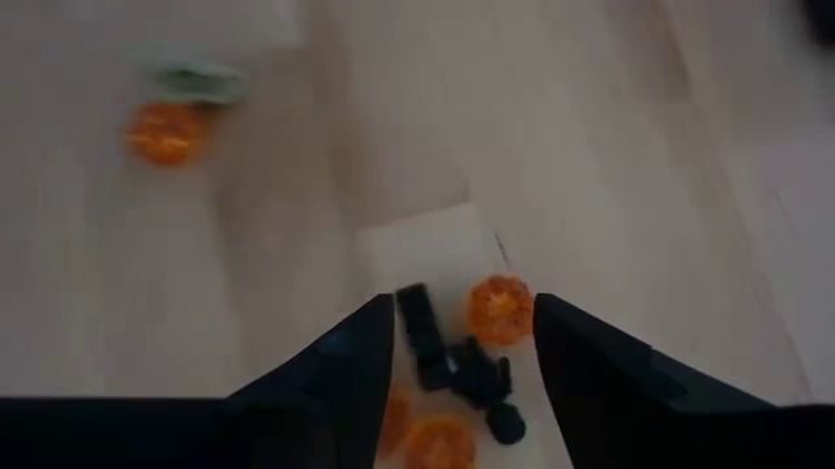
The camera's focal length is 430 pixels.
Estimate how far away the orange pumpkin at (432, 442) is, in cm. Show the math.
True size ≈ 2.1 cm
Opposite edges: (407, 442), (474, 442)
Size in the image = 474 − 407 = 67 px
Distance from the camera = focal length × true size ÷ size in the image = 430 × 2.1 ÷ 67 = 13.5 cm
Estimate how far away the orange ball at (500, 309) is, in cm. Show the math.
True size ≈ 2.3 cm
Opposite edges: (500, 275), (500, 344)
Size in the image = 344 − 275 = 69 px
Distance from the camera = focal length × true size ÷ size in the image = 430 × 2.3 ÷ 69 = 14.3 cm
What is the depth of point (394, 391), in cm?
14.2
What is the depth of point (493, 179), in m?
0.156
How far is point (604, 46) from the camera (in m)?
0.165
